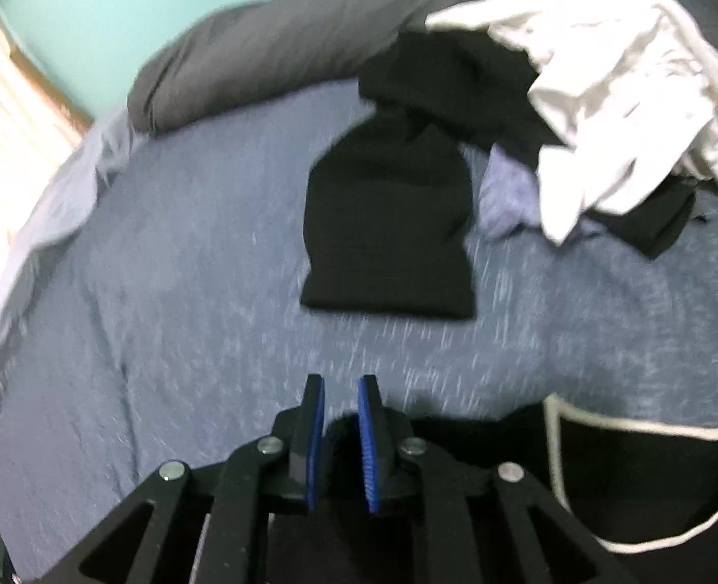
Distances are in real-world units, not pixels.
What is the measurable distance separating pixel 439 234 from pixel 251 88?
0.44m

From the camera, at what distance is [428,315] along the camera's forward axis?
170 mm

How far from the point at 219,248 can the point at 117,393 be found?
0.17 m

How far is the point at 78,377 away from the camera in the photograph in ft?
0.85

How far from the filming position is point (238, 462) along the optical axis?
0.06 metres

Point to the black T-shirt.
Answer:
[651, 492]

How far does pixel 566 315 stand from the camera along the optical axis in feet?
0.48

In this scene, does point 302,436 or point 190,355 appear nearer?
point 302,436

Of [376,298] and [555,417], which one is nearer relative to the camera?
[555,417]

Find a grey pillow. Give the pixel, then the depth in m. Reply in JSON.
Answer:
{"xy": [264, 69], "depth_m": 0.382}

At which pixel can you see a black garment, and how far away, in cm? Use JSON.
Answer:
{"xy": [388, 239], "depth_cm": 17.8}

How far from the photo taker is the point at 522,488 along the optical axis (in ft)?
0.18

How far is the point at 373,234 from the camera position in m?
0.18

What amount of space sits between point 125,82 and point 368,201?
123.8 centimetres

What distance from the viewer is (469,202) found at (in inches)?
7.35

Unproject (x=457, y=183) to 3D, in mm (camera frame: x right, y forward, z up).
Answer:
(66, 193, 71)

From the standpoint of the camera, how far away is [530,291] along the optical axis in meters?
0.16

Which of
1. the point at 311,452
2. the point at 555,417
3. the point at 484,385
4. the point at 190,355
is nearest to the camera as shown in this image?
the point at 311,452

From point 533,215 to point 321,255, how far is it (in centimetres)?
13.3

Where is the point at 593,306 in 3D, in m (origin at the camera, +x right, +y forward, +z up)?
(0.132, 0.142, -0.007)
